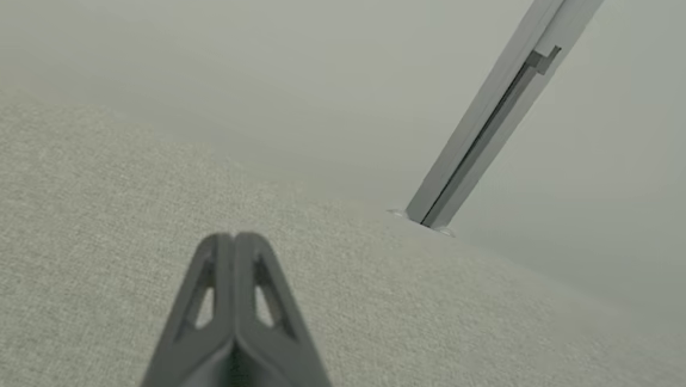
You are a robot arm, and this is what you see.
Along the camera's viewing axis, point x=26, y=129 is 0.356 meters out.
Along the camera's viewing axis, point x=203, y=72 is 0.721 meters out.
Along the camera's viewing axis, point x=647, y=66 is 0.741 meters out.
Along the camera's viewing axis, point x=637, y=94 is 0.758 meters out.
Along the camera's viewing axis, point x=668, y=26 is 0.721 meters out.
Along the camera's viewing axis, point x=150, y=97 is 0.733 meters out.
